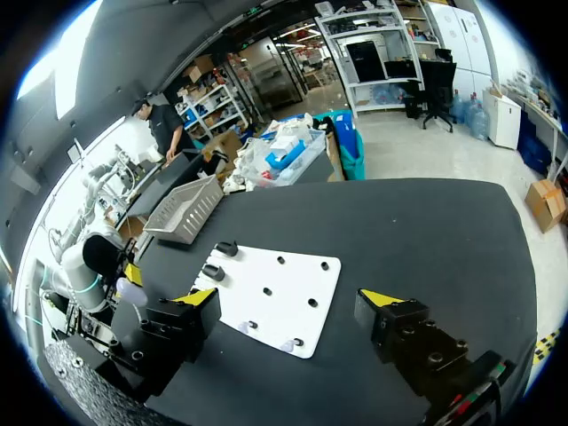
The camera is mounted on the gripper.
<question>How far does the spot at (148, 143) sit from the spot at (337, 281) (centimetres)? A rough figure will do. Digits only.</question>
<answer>504</answer>
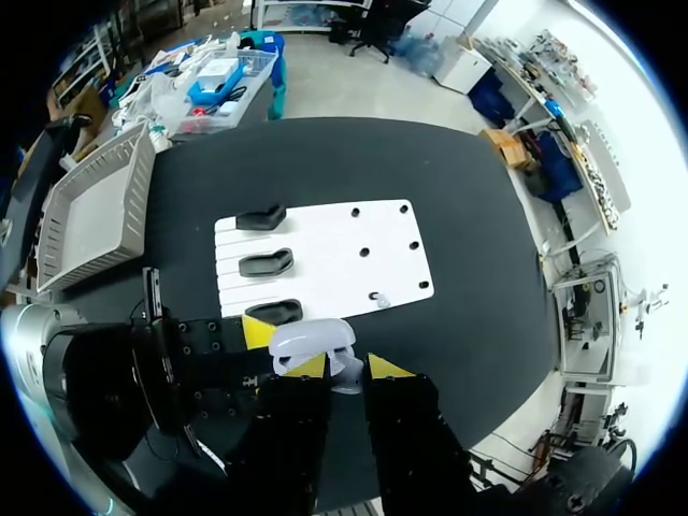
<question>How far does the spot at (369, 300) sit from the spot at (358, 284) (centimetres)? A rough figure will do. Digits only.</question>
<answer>3</answer>
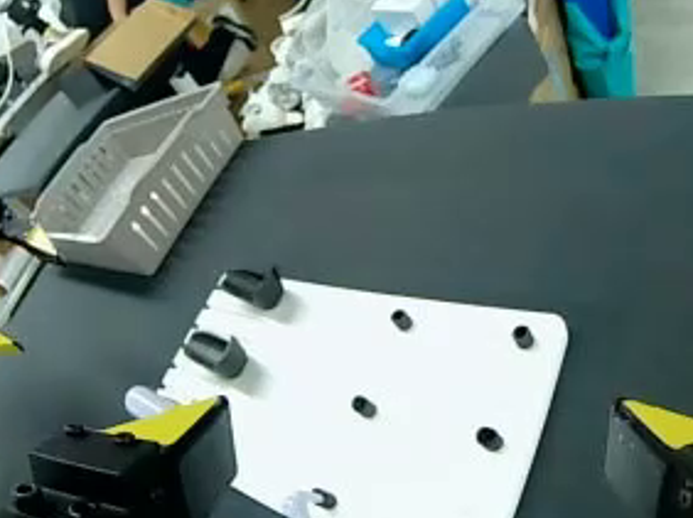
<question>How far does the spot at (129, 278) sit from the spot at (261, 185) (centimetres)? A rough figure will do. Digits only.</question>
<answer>20</answer>
